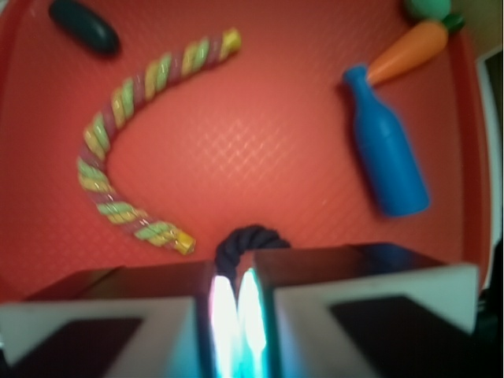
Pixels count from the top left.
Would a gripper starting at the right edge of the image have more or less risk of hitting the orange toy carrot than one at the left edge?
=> more
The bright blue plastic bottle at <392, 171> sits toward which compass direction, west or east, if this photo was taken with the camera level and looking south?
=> west
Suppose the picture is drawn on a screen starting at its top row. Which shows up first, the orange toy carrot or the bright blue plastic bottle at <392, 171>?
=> the orange toy carrot
